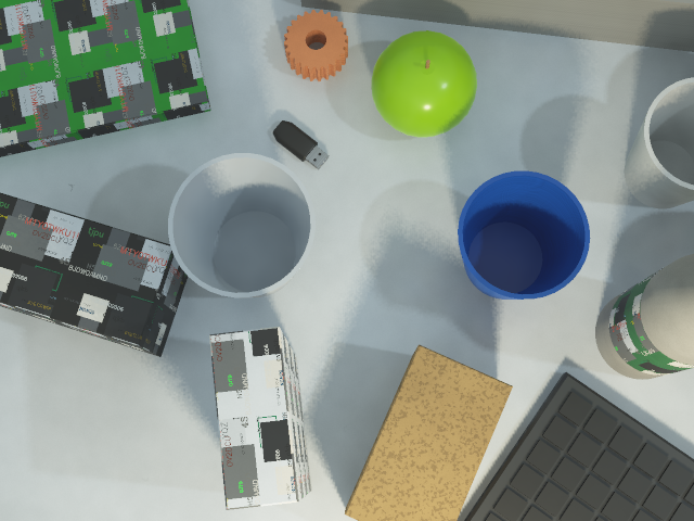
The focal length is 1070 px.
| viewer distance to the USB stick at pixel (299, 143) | 745 millimeters |
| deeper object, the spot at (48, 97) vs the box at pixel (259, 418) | the spot at (48, 97) |
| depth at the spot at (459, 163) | 751 millimeters |
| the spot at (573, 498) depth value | 695 millimeters |
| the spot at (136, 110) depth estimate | 740 millimeters |
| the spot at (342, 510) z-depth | 708 millimeters |
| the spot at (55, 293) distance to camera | 656 millimeters |
